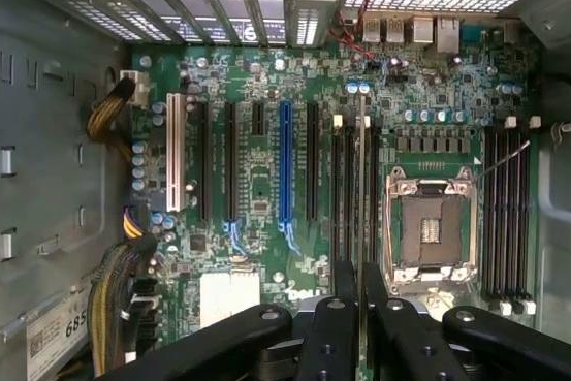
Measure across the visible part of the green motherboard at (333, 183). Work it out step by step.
Actual span ≈ 27.0 cm
Opposite edges: (133, 196), (479, 174)
Apparent span = sqrt((479 - 133)^2 + (196 - 174)^2) = 347 px
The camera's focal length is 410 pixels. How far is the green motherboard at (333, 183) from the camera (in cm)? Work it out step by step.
Distance from the camera = focal length * actual span / apparent span = 410 * 27.0 / 347 = 31.9 cm
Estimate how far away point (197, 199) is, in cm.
30.3
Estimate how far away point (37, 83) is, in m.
0.205
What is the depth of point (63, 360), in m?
0.234
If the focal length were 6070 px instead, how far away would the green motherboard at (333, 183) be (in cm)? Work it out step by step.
Distance from the camera = focal length * actual span / apparent span = 6070 * 27.0 / 347 = 472.3 cm
